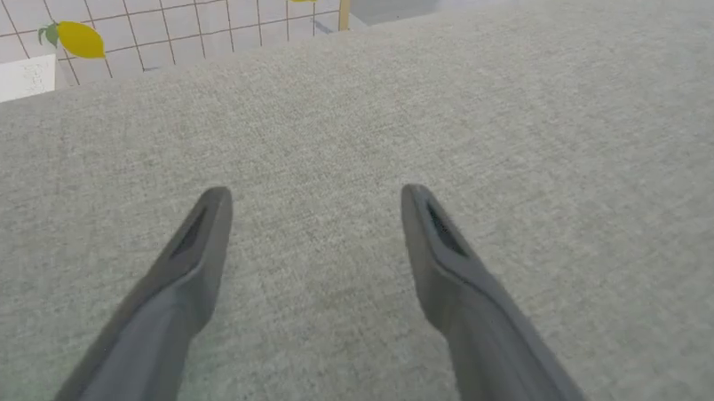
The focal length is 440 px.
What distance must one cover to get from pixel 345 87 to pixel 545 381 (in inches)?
7.50

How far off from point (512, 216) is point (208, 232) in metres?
0.086

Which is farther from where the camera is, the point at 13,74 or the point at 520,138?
the point at 13,74

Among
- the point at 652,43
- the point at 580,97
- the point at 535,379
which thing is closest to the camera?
the point at 535,379

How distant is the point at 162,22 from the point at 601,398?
2.245 feet

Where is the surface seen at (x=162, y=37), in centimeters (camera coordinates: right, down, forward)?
(-30.0, -25.2, 61.6)

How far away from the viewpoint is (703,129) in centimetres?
16.6

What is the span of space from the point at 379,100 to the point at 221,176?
9.6 cm

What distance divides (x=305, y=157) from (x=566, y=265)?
11.3 cm

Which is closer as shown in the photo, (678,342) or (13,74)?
(678,342)

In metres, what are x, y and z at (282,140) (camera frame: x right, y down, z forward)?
(-0.036, -0.029, 0.205)

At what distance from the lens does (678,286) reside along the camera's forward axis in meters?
0.117

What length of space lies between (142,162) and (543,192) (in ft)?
0.531

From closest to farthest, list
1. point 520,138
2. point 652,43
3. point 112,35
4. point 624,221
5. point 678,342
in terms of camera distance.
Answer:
point 678,342
point 624,221
point 520,138
point 652,43
point 112,35

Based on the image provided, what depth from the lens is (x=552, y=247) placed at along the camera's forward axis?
0.124m

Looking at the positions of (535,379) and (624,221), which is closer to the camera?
(535,379)

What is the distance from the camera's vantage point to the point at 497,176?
14.4 centimetres

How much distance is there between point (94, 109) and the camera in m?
0.219

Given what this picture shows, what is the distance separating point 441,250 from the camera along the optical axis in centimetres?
11.5

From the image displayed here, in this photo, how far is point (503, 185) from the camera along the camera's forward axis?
0.141m

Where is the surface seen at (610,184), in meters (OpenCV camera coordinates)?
(0.077, -0.005, 0.143)

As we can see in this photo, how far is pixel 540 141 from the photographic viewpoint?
158 mm

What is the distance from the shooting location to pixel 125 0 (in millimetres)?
555
